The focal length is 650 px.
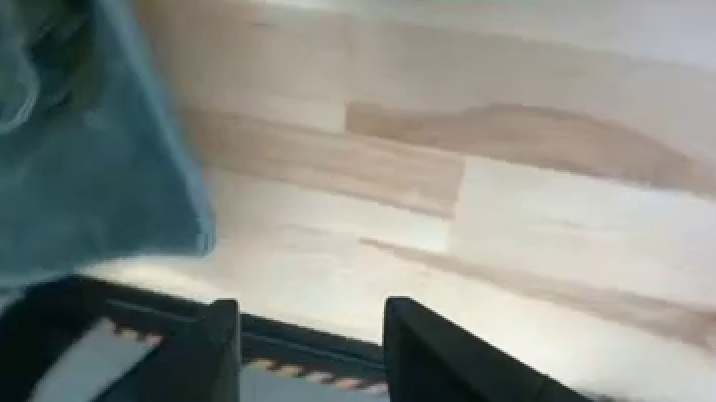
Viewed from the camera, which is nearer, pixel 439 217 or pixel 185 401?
pixel 185 401

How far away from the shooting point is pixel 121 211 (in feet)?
0.864

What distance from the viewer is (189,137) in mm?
260

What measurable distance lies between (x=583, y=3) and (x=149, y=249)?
18.7 centimetres

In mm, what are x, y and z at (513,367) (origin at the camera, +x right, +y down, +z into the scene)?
(19, 21, 84)

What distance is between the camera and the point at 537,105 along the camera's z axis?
23.3 centimetres

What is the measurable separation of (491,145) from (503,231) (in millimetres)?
35

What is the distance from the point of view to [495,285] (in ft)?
0.880

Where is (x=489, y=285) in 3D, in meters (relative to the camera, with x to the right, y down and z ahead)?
(0.051, 0.034, 0.268)

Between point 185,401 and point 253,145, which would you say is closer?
point 185,401

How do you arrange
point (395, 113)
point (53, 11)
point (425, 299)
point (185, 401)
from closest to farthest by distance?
1. point (185, 401)
2. point (53, 11)
3. point (395, 113)
4. point (425, 299)

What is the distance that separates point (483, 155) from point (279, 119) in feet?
0.251

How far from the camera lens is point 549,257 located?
259mm

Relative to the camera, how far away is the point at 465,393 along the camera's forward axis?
79 millimetres

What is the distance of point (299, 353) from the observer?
0.300m

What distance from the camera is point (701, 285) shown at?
0.834ft

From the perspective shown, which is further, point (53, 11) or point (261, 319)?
point (261, 319)

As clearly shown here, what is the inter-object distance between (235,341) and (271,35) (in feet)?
0.550

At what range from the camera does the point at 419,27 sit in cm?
22.7

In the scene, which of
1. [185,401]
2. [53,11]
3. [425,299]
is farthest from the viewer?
[425,299]

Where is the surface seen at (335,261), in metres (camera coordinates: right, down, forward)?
(-0.010, 0.025, 0.275)

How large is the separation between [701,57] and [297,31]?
0.423 feet

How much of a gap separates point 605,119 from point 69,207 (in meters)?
0.210
